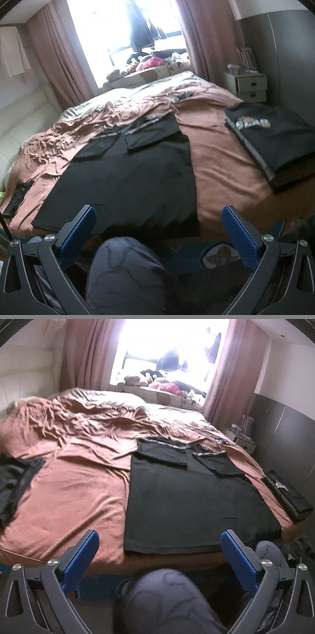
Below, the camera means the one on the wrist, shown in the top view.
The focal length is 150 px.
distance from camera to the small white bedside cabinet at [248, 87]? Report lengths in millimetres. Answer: About 1276 millimetres.
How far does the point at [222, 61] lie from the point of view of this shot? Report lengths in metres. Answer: About 1.450 metres.
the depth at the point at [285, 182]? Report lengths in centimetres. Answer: About 24.0 centimetres.
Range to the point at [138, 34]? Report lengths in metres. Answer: About 1.685 metres.
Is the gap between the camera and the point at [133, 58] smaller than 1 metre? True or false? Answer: False.
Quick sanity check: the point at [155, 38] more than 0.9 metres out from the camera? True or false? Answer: True.
